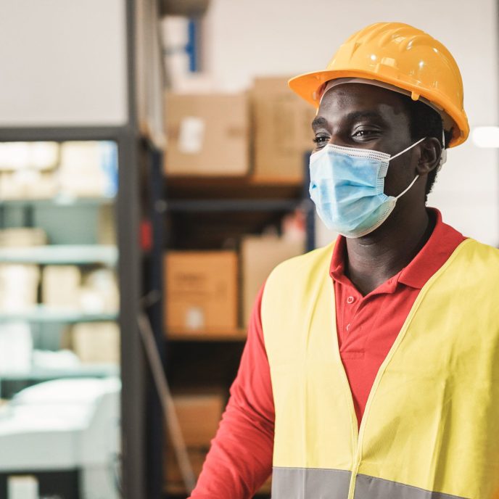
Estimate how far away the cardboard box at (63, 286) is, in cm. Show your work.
Edge pixels: (61, 265), (61, 308)
Actual size ≈ 25.2 cm
Size in the image = 308 - 265 = 43 px
Focal length ≈ 590 px
Distance = focal length · actual size / size in the image = 590 · 25.2 / 43 = 345.8 cm
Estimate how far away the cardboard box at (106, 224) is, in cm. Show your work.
Edge pixels: (107, 203), (107, 244)
Actual size ≈ 23.7 cm
Size in the image = 244 - 203 = 41 px
Distance = focal length · actual size / size in the image = 590 · 23.7 / 41 = 341.0 cm
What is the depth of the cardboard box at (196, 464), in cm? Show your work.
Edge pixels: (170, 446), (170, 492)
Actual size ≈ 27.7 cm
Size in the image = 492 - 446 = 46 px
Distance = focal length · actual size / size in the image = 590 · 27.7 / 46 = 355.3 cm
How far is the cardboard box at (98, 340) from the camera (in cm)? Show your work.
Edge pixels: (71, 342), (119, 342)
Actual size ≈ 28.2 cm
Size in the image = 119 - 71 = 48 px
Distance = focal length · actual size / size in the image = 590 · 28.2 / 48 = 346.6 cm
